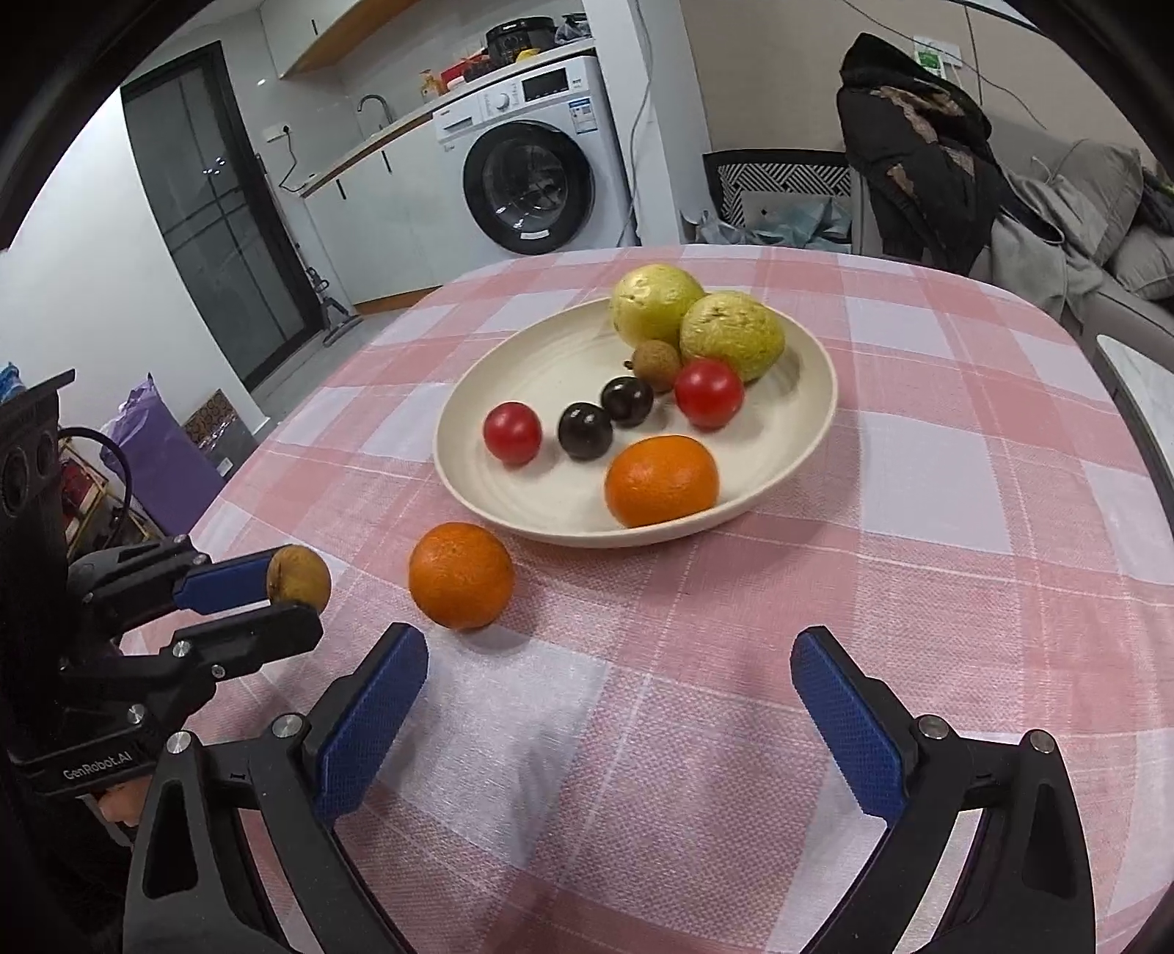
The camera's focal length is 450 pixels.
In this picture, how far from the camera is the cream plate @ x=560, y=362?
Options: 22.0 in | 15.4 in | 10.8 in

10.8 in

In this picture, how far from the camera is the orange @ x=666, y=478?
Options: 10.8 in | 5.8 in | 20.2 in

5.8 in

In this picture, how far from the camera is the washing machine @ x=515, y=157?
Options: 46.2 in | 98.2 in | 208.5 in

46.2 in

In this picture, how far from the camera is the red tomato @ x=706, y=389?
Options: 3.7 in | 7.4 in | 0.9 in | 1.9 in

7.4 in

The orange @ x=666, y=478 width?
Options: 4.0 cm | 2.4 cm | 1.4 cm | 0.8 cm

4.0 cm

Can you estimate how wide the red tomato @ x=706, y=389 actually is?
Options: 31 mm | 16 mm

31 mm

